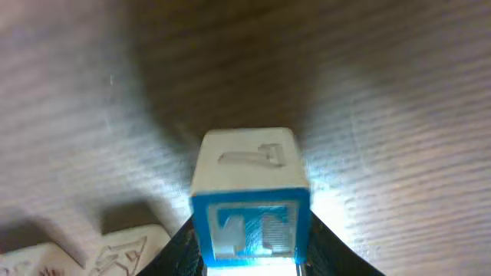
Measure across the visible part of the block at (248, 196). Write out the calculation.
Actual span: about 3.1 cm
Endpoints: (191, 199), (309, 194)
Apparent span = sqrt((309 - 191)^2 + (199 - 194)^2) = 118 px
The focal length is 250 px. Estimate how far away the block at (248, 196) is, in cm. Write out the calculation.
Depth = focal length * actual span / apparent span = 250 * 3.1 / 118 = 6.6 cm
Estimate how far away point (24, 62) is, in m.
0.074
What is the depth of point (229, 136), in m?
0.084
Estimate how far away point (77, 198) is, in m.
0.100
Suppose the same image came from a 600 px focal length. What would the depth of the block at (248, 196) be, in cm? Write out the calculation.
Depth = focal length * actual span / apparent span = 600 * 3.1 / 118 = 15.8 cm
